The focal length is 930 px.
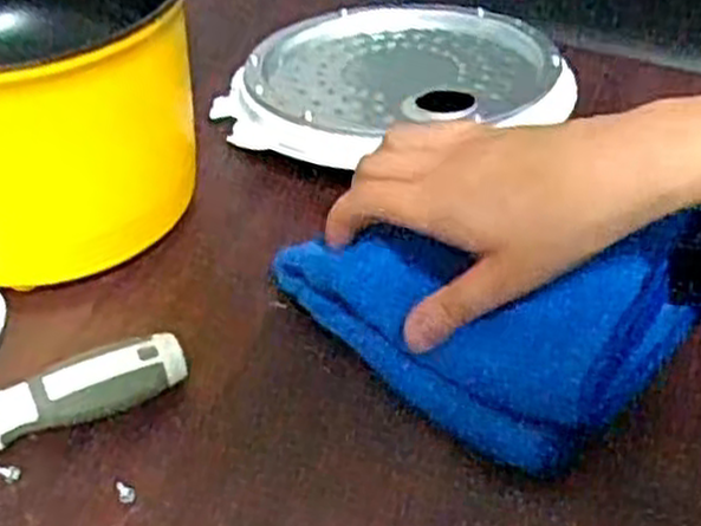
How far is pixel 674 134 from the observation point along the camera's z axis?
0.377 meters

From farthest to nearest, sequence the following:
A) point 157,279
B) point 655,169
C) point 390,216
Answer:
point 157,279, point 390,216, point 655,169

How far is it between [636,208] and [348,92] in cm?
23.1

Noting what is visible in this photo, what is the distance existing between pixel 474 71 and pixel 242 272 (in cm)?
18.8

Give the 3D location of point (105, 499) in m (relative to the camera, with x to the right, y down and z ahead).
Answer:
(-0.097, 0.094, 0.369)

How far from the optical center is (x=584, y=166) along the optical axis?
380 millimetres

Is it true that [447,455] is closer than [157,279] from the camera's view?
Yes

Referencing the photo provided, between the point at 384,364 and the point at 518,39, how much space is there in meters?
0.278

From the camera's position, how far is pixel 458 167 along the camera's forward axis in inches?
15.96

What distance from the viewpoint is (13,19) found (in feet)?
1.665

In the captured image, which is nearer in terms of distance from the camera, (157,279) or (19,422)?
(19,422)

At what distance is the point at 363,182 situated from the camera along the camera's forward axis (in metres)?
0.426

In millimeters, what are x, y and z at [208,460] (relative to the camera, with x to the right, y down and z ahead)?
(-59, 82, 384)

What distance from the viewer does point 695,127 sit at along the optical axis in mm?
378

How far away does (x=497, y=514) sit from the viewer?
1.214 ft

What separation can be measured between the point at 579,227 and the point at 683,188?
1.72 inches

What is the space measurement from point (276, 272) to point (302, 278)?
0.053 feet

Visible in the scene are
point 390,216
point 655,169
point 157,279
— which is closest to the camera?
point 655,169

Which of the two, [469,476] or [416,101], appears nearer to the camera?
[469,476]

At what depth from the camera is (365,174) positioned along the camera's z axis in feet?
1.413

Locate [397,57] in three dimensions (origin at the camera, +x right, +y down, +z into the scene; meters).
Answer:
(0.031, -0.129, 0.601)

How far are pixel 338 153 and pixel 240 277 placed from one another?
0.088 metres

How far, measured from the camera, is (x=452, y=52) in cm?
60.0
